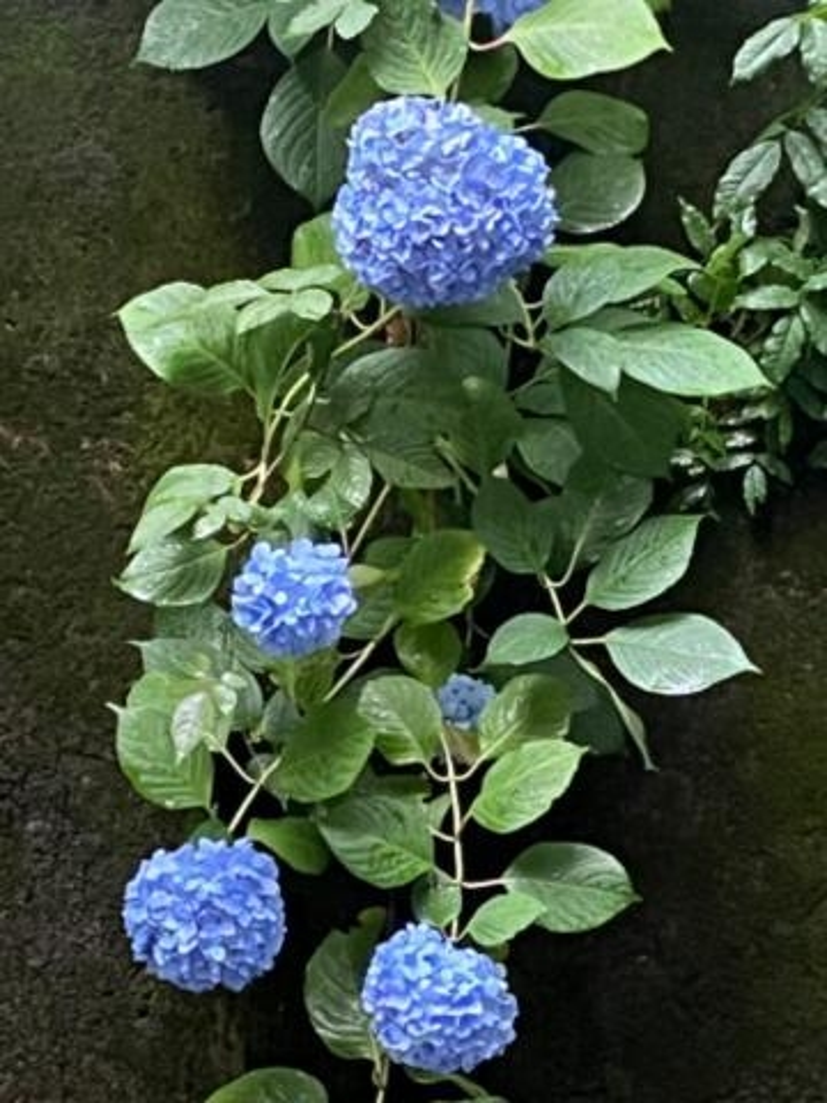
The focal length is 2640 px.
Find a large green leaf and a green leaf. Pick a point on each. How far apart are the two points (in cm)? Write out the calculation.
Large green leaf: at (676, 653), depth ≈ 199.5 cm
Green leaf: at (306, 129), depth ≈ 212.0 cm
Gap in the image plane ≈ 50.4 cm
Depth gap = 212.0 - 199.5 = 12.5 cm
Total distance = √(gap in the image plane² + depth gap²) = √(50.4² + 12.5²) = 51.9 cm
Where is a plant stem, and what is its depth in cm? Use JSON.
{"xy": [455, 826], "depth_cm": 199.0}
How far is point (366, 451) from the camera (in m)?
2.026
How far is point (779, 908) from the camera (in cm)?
210.6
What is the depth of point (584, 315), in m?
2.007
